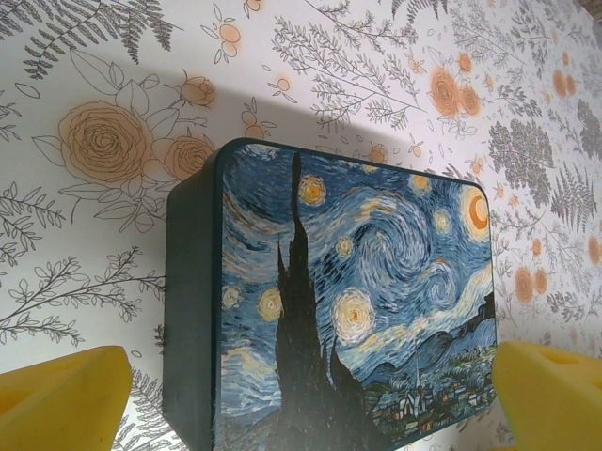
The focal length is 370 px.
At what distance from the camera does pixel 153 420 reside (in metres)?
0.173

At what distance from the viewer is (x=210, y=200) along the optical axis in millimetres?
125

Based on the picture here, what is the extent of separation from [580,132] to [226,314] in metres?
0.613

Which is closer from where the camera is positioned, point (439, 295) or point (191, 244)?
point (191, 244)

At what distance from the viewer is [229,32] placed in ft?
0.710

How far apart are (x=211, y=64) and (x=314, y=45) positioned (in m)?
0.083

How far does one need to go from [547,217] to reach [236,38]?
415mm

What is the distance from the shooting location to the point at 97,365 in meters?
0.081

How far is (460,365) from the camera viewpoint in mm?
191

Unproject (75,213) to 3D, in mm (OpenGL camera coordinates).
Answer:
(-103, 6, -163)

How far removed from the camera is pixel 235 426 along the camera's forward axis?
0.393ft

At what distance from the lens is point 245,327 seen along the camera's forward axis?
12.5 centimetres

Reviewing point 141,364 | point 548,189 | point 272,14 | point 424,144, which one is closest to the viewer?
point 141,364

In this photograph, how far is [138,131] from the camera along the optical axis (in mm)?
182

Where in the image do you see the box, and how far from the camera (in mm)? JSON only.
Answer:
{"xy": [349, 302], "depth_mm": 152}

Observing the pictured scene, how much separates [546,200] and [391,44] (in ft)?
0.950

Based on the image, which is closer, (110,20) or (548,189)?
(110,20)

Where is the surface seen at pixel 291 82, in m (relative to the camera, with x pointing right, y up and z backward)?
(-0.009, 0.094, -0.239)
